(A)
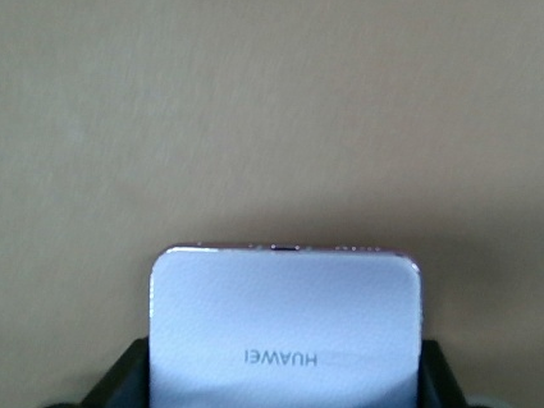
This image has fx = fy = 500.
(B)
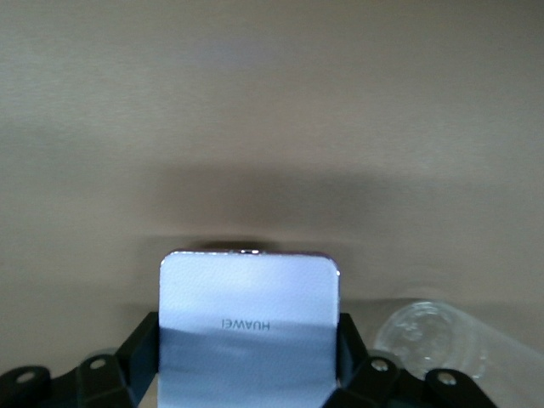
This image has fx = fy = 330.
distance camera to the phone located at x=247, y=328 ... 13.7 cm.
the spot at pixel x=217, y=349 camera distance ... 13.7 cm.
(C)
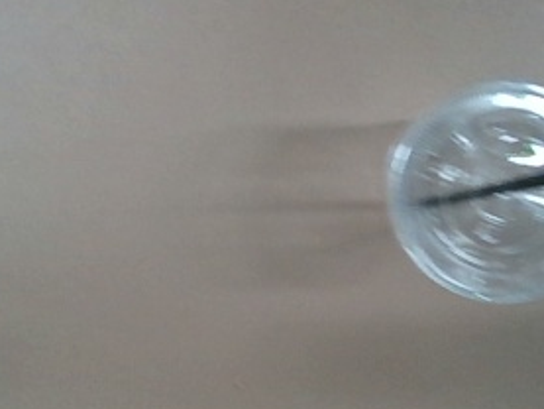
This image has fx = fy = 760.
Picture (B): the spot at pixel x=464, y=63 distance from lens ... 17.5 cm.
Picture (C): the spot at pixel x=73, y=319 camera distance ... 48.9 cm.
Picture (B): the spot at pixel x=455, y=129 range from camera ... 18.0 cm.
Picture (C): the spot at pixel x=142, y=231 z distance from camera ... 48.3 cm.
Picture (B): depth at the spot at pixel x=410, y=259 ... 18.9 cm.
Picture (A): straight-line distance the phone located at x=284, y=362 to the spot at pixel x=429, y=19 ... 11.1 cm.
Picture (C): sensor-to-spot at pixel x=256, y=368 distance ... 49.5 cm.
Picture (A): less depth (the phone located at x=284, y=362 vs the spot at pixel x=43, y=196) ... The phone located at x=284, y=362.
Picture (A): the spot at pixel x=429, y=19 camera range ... 14.9 cm.
